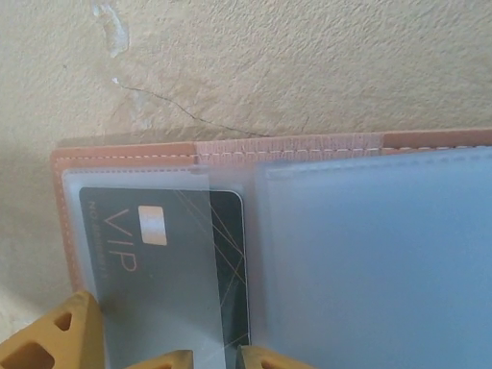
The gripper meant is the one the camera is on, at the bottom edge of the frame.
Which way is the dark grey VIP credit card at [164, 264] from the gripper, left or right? left
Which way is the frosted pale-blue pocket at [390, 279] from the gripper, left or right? right
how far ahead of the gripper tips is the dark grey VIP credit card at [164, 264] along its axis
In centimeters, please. 2.2
